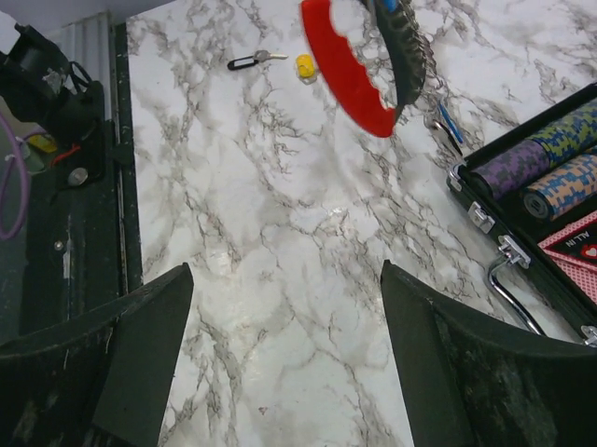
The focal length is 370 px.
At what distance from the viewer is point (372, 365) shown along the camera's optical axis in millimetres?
339

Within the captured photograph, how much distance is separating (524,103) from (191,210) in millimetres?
421

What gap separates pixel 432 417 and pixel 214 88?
0.533 m

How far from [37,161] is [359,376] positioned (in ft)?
1.757

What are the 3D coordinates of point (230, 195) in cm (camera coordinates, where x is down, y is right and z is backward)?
(-3.7, -8.6, -44.9)

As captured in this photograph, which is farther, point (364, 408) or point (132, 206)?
point (132, 206)

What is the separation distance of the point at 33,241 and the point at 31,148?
16.5 centimetres

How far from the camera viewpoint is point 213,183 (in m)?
0.462

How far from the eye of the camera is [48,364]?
6.5 cm

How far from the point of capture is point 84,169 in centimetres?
50.3

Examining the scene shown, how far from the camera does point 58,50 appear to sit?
0.445 metres

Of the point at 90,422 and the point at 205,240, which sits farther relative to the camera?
the point at 205,240

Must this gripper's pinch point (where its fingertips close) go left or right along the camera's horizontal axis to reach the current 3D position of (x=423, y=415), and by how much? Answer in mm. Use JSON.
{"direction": "right", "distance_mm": 40}

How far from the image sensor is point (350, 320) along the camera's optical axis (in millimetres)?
360

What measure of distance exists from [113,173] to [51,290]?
169 mm

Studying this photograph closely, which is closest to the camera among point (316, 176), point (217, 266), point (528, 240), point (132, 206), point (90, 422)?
point (90, 422)

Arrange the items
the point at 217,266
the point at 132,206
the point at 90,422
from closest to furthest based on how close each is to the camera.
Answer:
the point at 90,422
the point at 217,266
the point at 132,206

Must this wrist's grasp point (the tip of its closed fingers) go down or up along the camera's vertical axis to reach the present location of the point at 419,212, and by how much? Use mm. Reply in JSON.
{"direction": "up", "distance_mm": 33}

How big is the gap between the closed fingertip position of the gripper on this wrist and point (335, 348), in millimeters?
228

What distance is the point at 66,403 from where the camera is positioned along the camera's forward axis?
0.070 metres

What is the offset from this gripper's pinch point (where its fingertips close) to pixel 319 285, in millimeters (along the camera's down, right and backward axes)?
(43, 25, -231)

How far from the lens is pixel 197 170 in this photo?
0.475 metres

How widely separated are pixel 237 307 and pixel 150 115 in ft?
1.085

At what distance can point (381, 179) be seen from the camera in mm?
421

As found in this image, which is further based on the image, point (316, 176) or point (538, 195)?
point (316, 176)

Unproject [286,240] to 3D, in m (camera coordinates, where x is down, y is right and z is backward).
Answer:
(0.017, -0.016, -0.410)

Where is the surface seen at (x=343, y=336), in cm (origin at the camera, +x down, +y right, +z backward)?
(10.8, 4.1, -35.4)
